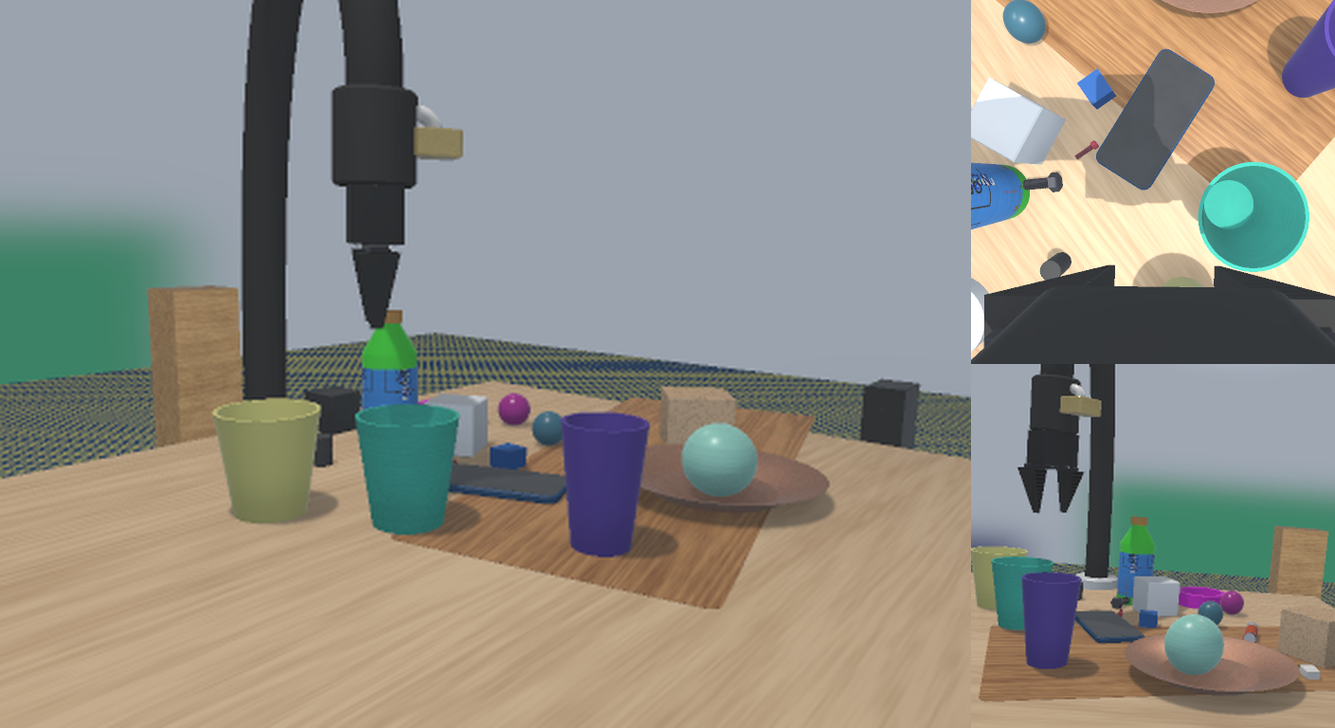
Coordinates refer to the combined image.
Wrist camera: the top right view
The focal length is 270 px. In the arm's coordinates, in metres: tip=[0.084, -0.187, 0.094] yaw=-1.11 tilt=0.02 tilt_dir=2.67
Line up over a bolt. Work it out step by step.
Bolt: pixel (1087, 150)
Spot straight below the gripper: (1167, 222)
Gap right in the picture ≈ -0.089 m
Gap up in the picture ≈ 0.080 m
Picture right, in the arm's axes = (cos(yaw), sin(yaw)) = (cos(-1.11), sin(-1.11)) = (0.445, -0.896)
Picture up, in the arm's axes = (-sin(yaw), cos(yaw)) = (0.896, 0.445)
Move = gap right × picture right + gap up × picture up = -0.089 × (0.445, -0.896) + 0.080 × (0.896, 0.445) = (0.032, 0.115) m
Goal = tip + move = (0.084, -0.187) + (0.032, 0.115) = (0.116, -0.072) m
Distance to move = √(0.032² + 0.115²) = 0.119 m
Lined up already (within 0.02 m)? 0.119 ≥ 0.02, so no
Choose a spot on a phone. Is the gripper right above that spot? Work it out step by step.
Phone: pixel (1155, 119)
Spot straight below the gripper: (1167, 222)
Gap right in the picture ≈ -0.014 m
Gap up in the picture ≈ 0.113 m
Picture right, in the arm's axes = (cos(yaw), sin(yaw)) = (cos(-1.11), sin(-1.11)) = (0.445, -0.896)
Picture up, in the arm's axes = (-sin(yaw), cos(yaw)) = (0.896, 0.445)
Move = gap right × picture right + gap up × picture up = -0.014 × (0.445, -0.896) + 0.113 × (0.896, 0.445) = (0.095, 0.063) m
Goal = tip + move = (0.084, -0.187) + (0.095, 0.063) = (0.179, -0.124) m
Distance to move = √(0.095² + 0.063²) = 0.114 m
Lined up (within 0.02 m)? 0.114 ≥ 0.02, so no
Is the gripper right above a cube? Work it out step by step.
Cube: pixel (1012, 124)
Spot straight below the gripper: (1167, 222)
Gap right in the picture ≈ -0.142 m
Gap up in the picture ≈ 0.098 m
Picture right, in the arm's axes = (cos(yaw), sin(yaw)) = (cos(-1.11), sin(-1.11)) = (0.445, -0.896)
Picture up, in the arm's axes = (-sin(yaw), cos(yaw)) = (0.896, 0.445)
Move = gap right × picture right + gap up × picture up = -0.142 × (0.445, -0.896) + 0.098 × (0.896, 0.445) = (0.025, 0.171) m
Goal = tip + move = (0.084, -0.187) + (0.025, 0.171) = (0.109, -0.016) m
Distance to move = √(0.025² + 0.171²) = 0.173 m
Lined up (within 0.02 m)? 0.173 ≥ 0.02, so no
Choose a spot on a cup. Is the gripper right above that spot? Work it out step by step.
Cup: pixel (1254, 216)
Spot straight below the gripper: (1167, 222)
Gap right in the picture ≈ 0.093 m
Gap up in the picture ≈ 0.010 m
Picture right, in the arm's axes = (cos(yaw), sin(yaw)) = (cos(-1.11), sin(-1.11)) = (0.445, -0.896)
Picture up, in the arm's axes = (-sin(yaw), cos(yaw)) = (0.896, 0.445)
Move = gap right × picture right + gap up × picture up = 0.093 × (0.445, -0.896) + 0.010 × (0.896, 0.445) = (0.050, -0.079) m
Goal = tip + move = (0.084, -0.187) + (0.050, -0.079) = (0.134, -0.266) m
Distance to move = √(0.050² + (-0.079)²) = 0.093 m
Lined up (within 0.02 m)? 0.093 ≥ 0.02, so no
